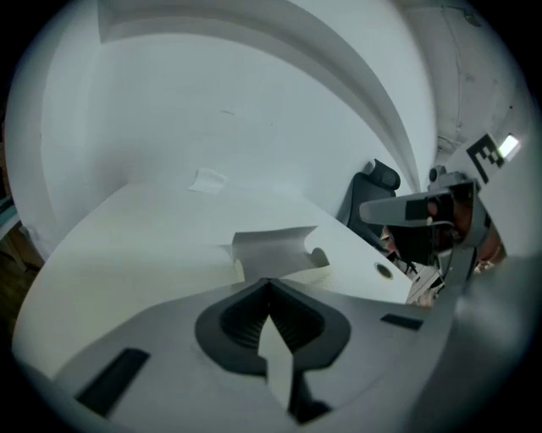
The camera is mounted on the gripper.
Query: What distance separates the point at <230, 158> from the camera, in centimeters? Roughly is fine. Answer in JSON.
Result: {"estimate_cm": 44}
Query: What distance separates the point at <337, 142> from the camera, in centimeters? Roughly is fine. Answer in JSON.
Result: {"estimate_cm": 57}
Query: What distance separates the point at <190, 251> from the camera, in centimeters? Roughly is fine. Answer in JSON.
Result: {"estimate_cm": 19}
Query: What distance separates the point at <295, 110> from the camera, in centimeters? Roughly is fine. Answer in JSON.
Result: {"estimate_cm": 42}
